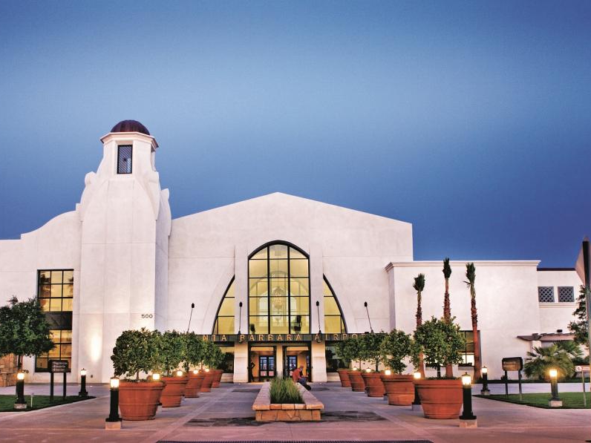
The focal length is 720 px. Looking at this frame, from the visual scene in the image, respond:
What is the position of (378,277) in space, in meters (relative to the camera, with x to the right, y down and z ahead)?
(5.62, 3.80, 49.67)

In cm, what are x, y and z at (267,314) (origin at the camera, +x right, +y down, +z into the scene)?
(-192, 638, 4949)

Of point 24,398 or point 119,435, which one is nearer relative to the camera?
point 119,435

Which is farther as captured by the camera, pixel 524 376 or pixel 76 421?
pixel 524 376

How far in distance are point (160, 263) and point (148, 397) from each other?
94.5ft

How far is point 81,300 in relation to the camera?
4377 centimetres

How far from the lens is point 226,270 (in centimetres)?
4947

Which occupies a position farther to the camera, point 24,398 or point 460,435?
point 24,398

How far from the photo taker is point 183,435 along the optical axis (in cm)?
1483

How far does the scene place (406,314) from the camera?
1845 inches

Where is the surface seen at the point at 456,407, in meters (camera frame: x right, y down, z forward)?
(4.01, 4.65, 18.30)

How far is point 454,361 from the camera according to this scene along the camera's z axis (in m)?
21.3

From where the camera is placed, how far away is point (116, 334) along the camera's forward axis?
43092 mm

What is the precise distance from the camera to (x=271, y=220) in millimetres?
50411

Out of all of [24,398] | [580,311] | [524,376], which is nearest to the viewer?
[24,398]

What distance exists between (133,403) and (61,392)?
1575 centimetres

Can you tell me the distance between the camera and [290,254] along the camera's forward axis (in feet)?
165

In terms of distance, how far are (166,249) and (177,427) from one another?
3286 centimetres

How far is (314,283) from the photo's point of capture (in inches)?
1931

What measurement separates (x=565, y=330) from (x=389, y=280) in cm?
1148

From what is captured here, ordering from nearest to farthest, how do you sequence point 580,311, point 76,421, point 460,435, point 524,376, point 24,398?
point 460,435 < point 76,421 < point 24,398 < point 580,311 < point 524,376

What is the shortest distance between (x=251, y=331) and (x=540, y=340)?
18215 millimetres

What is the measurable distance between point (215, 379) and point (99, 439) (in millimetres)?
25621
